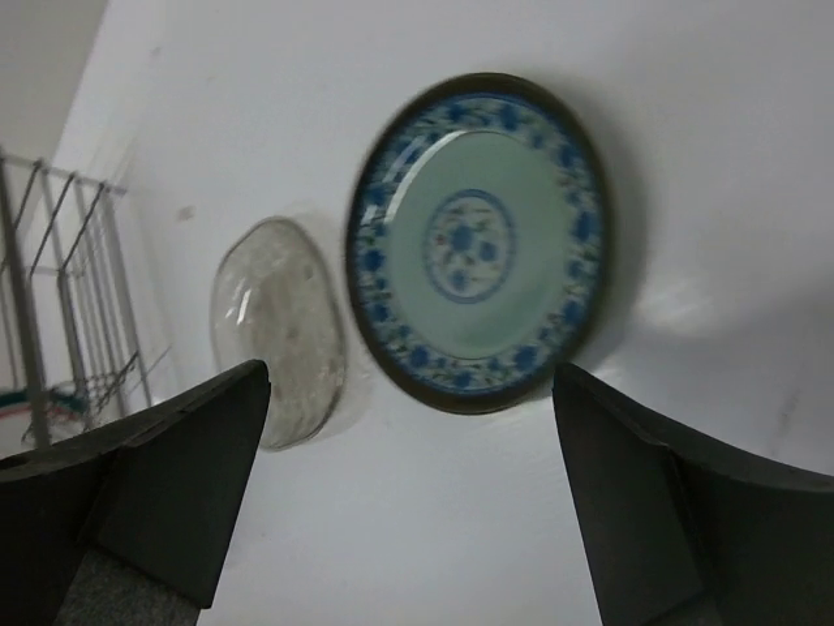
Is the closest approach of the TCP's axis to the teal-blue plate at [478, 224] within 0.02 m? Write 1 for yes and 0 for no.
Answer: 0
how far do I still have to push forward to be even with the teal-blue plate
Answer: ~0.100 m
